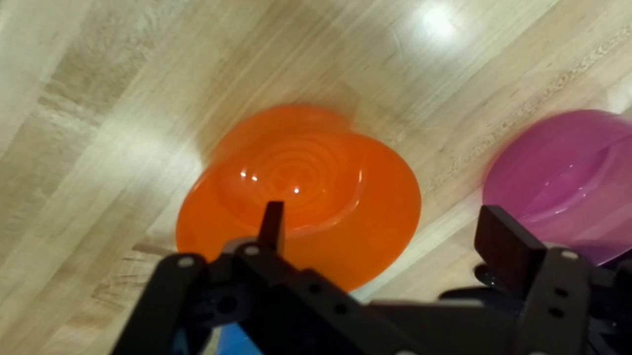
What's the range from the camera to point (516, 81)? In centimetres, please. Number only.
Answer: 20.4
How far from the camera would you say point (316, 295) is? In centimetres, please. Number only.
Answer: 8.8
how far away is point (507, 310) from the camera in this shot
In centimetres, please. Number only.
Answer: 33.0
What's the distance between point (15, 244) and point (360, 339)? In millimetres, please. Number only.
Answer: 226
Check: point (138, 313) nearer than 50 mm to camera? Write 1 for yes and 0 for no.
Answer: 0
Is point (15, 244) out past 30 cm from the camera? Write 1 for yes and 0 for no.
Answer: 0
